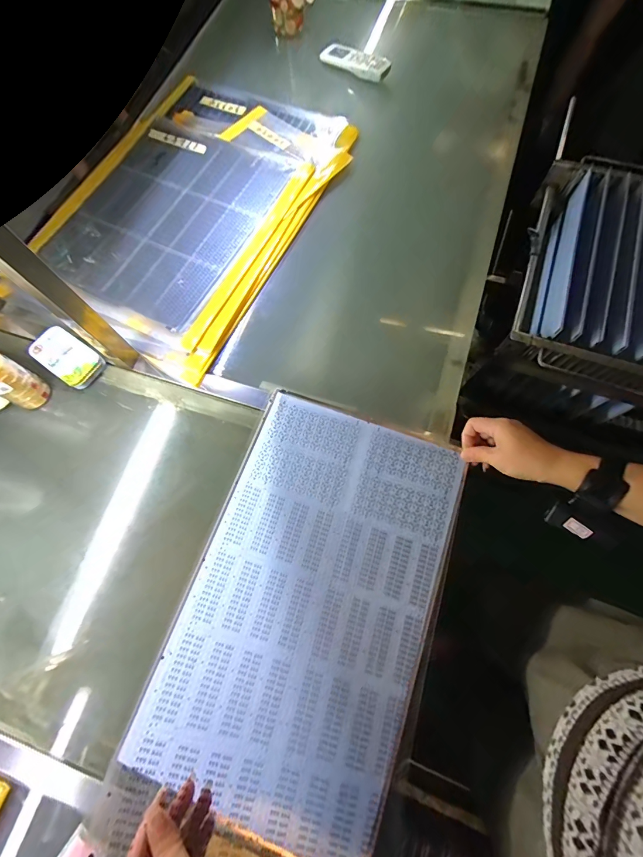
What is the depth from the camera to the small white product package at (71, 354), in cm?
56.5
